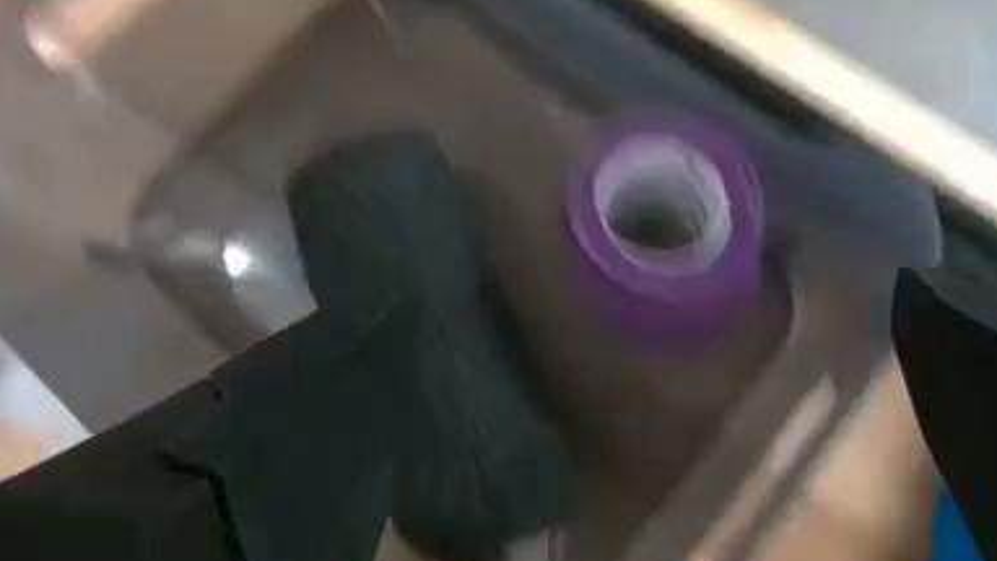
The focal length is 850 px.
Q1. Say the purple roll is blown leftward. Does it drift toward the edge or the middle of the image?
A1. the middle

Q2. Does hugging the left side of the frame give more or less clearance from the purple roll than hugging the right side?
A2. more

